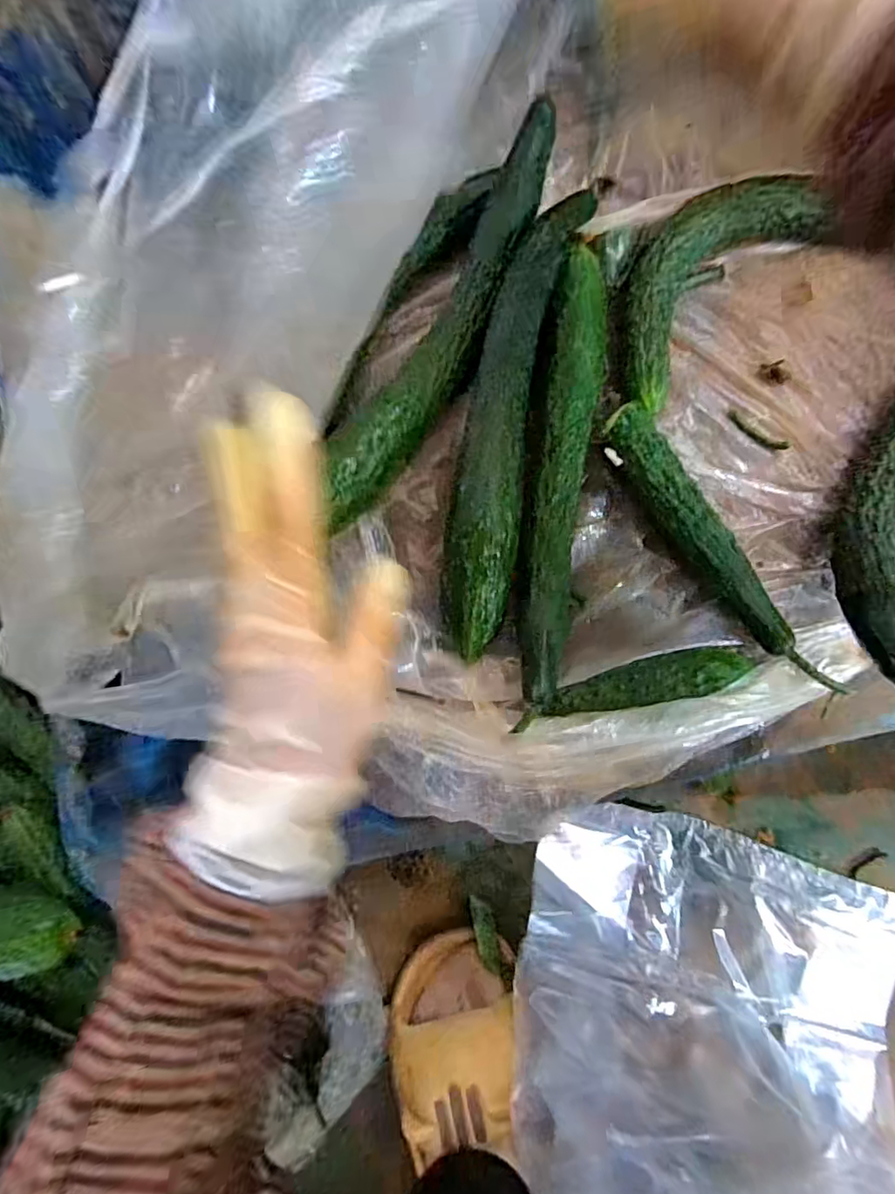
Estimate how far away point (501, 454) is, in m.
0.319
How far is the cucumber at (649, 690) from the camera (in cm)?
32.1
